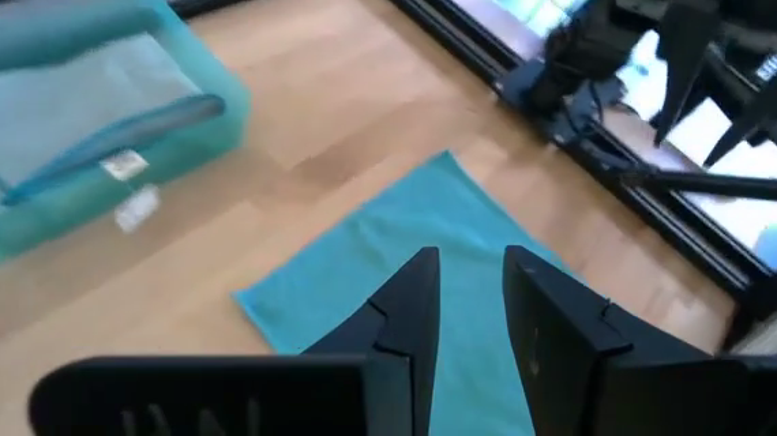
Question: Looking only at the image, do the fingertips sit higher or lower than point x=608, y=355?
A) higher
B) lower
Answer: A

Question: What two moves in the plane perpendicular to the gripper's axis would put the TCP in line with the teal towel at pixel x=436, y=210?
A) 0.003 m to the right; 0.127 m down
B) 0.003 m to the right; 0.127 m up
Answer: A

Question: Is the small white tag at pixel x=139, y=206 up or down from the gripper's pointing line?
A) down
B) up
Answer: A

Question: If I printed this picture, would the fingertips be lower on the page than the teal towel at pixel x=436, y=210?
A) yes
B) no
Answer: A

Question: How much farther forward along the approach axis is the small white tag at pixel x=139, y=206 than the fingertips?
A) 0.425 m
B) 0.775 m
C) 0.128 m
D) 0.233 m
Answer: D

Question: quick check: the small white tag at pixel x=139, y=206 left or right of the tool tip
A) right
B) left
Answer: B

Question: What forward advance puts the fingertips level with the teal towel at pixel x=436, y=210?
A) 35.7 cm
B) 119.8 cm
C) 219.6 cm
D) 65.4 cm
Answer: A

